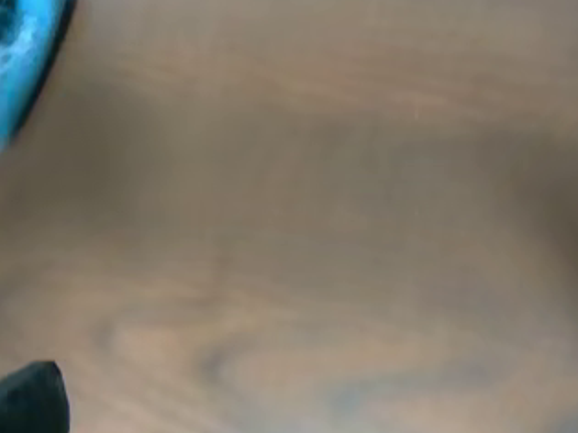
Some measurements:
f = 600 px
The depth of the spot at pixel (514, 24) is 47.6 cm.
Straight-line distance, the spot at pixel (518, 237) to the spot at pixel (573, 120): 10.5 cm.
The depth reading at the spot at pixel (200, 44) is 57.5 cm.
